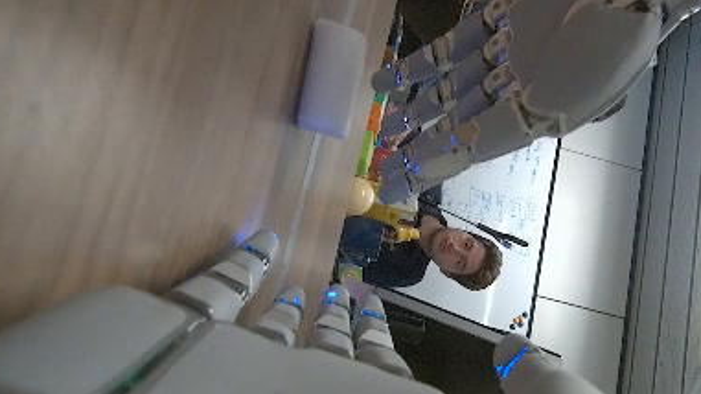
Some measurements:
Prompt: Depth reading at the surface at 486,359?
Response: about 0.71 meters

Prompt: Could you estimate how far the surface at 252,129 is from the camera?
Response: about 0.19 meters

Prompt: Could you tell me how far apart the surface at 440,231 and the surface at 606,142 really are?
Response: about 1.61 meters

